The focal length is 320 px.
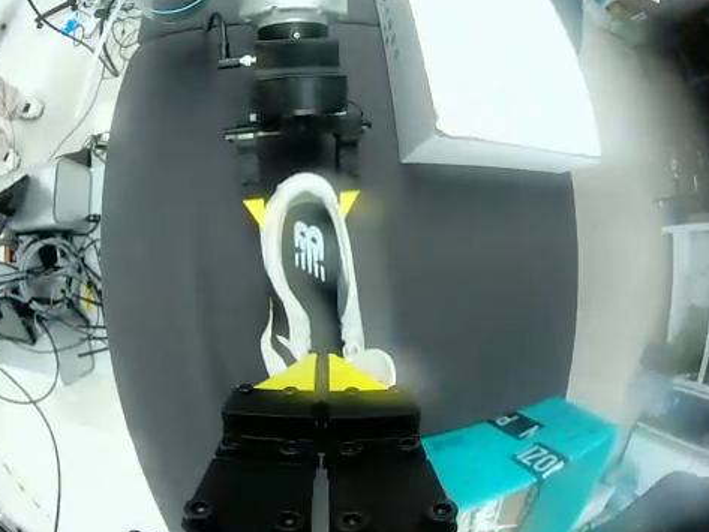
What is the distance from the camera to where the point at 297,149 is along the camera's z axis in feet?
1.042

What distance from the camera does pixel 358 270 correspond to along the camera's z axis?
36.9cm

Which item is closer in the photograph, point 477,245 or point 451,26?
point 451,26

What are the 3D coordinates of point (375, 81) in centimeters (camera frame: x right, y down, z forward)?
(3.2, -23.8, 36.2)

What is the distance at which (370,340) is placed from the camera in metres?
0.375

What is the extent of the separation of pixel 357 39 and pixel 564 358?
595 mm

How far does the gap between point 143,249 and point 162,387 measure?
0.589 feet

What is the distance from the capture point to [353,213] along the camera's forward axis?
36.4 cm

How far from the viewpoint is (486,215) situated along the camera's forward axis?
0.395m

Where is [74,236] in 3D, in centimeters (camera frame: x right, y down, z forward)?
(-100.6, -8.5, 80.7)

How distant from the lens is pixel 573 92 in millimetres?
315

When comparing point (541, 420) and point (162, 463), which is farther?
point (541, 420)

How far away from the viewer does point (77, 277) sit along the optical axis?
0.793m

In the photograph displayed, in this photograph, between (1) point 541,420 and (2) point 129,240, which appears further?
(1) point 541,420

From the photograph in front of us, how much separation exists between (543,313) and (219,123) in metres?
0.526

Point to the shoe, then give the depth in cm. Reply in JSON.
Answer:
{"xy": [308, 268], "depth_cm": 31.7}

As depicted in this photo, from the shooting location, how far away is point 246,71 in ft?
1.092

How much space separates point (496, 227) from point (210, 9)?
52.3 centimetres
